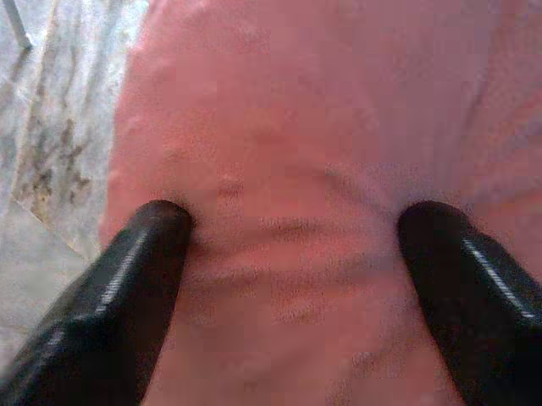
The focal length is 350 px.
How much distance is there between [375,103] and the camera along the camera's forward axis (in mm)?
90

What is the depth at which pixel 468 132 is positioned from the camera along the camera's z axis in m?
0.09

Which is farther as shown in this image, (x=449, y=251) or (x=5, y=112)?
(x=5, y=112)

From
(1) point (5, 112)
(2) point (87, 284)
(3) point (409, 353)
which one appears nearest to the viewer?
(2) point (87, 284)

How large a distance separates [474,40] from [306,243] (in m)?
0.07

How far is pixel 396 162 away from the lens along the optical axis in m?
0.09

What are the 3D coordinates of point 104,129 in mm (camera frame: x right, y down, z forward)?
(-275, -122, 553)

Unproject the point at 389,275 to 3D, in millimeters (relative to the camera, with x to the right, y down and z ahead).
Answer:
(29, 18, 88)

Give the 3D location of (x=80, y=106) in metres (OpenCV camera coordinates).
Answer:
(-0.331, -0.168, 0.583)

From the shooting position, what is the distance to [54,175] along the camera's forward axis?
1.790ft

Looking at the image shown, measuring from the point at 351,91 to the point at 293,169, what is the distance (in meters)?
0.03

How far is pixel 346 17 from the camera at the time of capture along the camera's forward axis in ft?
0.29

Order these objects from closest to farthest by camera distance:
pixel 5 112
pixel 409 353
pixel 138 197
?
pixel 409 353 < pixel 138 197 < pixel 5 112

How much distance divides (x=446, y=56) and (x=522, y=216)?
48mm

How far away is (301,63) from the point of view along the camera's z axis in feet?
0.30

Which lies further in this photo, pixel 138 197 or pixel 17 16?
pixel 17 16

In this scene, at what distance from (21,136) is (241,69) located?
66.6cm

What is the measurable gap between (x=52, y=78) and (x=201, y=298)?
2.319 feet

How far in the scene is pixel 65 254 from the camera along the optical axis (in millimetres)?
492

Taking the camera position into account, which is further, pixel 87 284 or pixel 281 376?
pixel 281 376

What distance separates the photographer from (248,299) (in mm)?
89

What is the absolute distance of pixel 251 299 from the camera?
8.9cm

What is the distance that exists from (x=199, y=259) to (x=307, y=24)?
0.226ft
